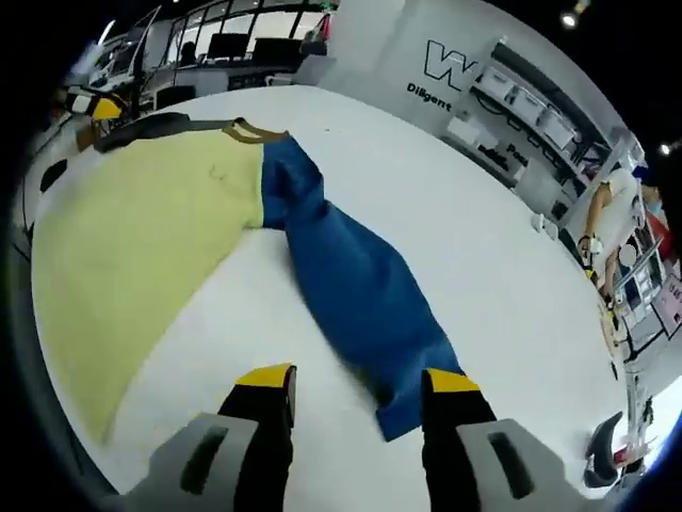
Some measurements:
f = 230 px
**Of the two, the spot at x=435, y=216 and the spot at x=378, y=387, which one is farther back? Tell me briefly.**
The spot at x=435, y=216, by depth.

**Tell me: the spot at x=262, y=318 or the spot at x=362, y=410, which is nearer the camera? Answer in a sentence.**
That would be the spot at x=362, y=410.

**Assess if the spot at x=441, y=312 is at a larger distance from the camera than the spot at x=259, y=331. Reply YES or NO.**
YES

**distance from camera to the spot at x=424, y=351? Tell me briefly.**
Estimated at 0.170 m.

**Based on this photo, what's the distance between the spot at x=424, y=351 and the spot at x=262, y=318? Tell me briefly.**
0.147 m

